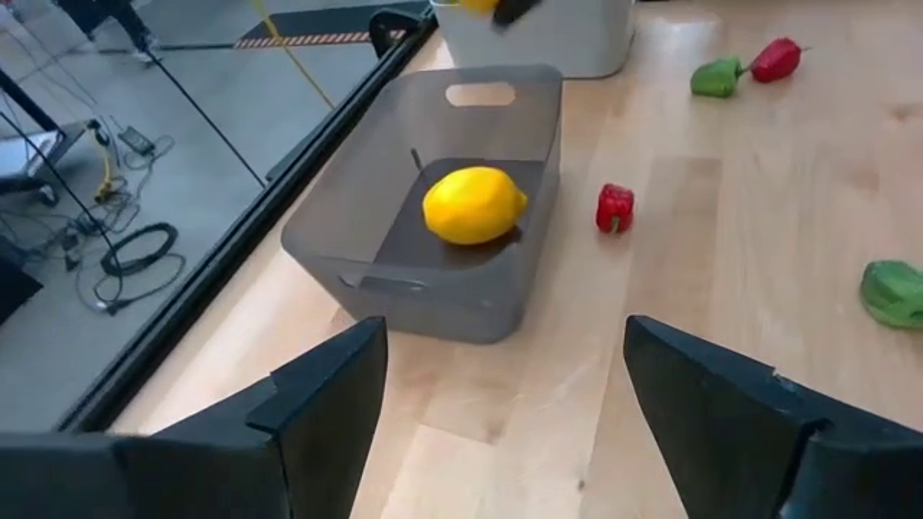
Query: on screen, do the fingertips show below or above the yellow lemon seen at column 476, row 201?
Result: below
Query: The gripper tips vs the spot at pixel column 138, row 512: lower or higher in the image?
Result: higher
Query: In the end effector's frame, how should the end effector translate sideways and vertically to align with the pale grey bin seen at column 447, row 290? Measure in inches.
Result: left by 0.8 inches, down by 1.6 inches
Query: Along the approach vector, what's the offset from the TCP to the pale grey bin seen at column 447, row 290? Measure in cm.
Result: ~12.7 centimeters
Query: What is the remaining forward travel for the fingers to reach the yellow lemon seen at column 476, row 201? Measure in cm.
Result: ~20.2 centimeters
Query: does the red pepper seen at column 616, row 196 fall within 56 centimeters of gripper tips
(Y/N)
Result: Y
